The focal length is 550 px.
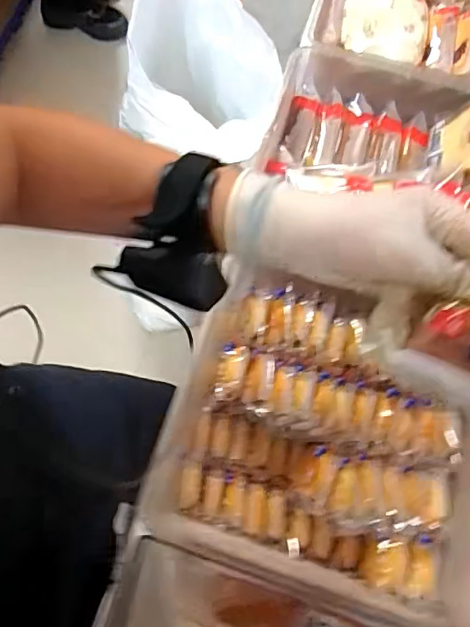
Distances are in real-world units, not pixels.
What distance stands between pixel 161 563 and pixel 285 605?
13.5 centimetres

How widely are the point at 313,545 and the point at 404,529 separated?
0.325ft

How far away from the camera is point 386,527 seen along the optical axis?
56.0 centimetres

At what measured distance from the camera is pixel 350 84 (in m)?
0.739

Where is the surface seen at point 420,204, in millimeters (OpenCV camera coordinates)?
(100, -61, 304)

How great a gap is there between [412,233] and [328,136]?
48.0 cm

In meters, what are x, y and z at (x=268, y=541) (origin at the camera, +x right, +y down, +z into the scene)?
(0.033, 0.238, 0.603)

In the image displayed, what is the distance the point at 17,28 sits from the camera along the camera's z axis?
1.565 metres

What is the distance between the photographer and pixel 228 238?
343 mm

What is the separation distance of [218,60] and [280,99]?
0.348ft

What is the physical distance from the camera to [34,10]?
1.556 metres

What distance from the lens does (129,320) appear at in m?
1.332

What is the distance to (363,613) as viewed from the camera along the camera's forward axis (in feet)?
1.810

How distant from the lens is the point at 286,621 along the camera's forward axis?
58.0 cm

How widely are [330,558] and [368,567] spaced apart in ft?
0.204

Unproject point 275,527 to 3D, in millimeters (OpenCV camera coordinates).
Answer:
(40, 224, 602)

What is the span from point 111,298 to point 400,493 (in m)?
0.875

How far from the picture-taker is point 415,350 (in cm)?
30.6
